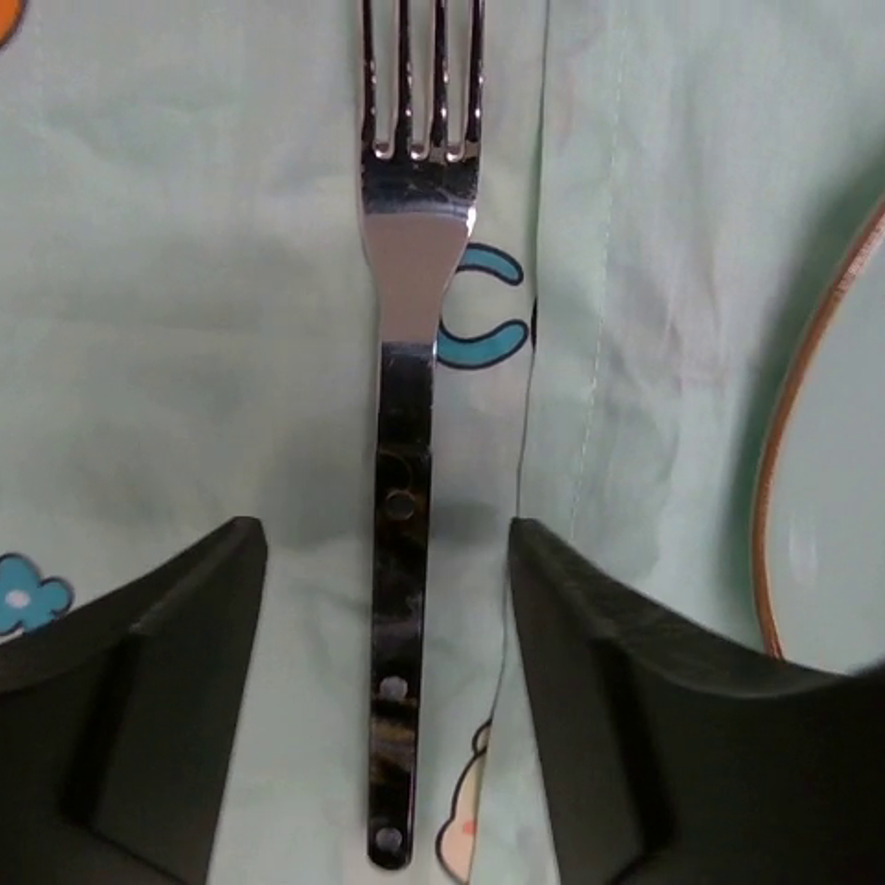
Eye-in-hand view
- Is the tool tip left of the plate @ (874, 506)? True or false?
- True.
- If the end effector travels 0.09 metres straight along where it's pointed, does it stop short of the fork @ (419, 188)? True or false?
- False.
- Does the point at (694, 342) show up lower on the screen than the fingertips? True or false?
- False.
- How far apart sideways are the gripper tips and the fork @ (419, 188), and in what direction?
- 0.008 metres to the right.
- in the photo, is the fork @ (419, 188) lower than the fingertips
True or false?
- False.
